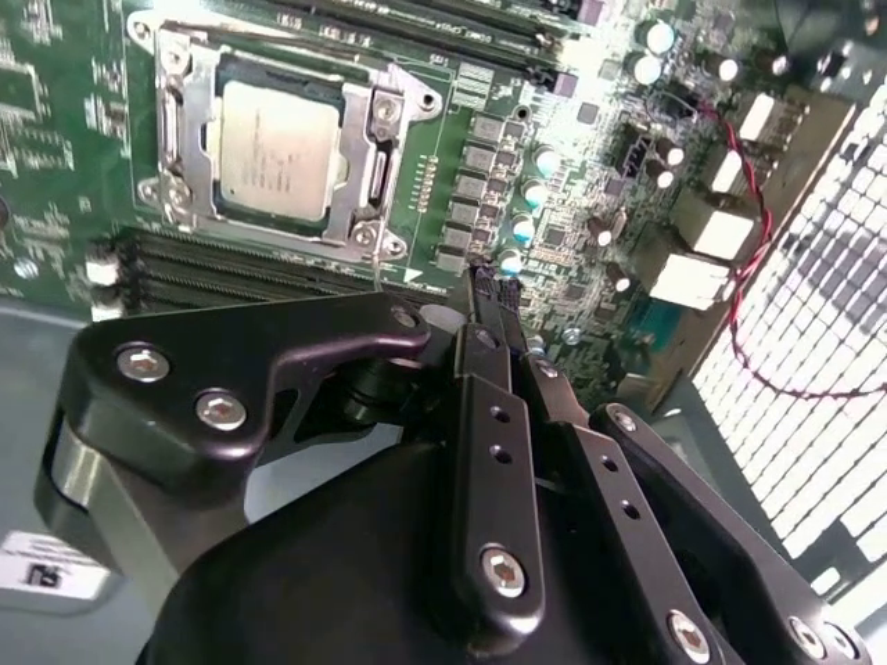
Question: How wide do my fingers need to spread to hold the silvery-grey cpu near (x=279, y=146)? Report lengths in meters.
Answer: 0.041

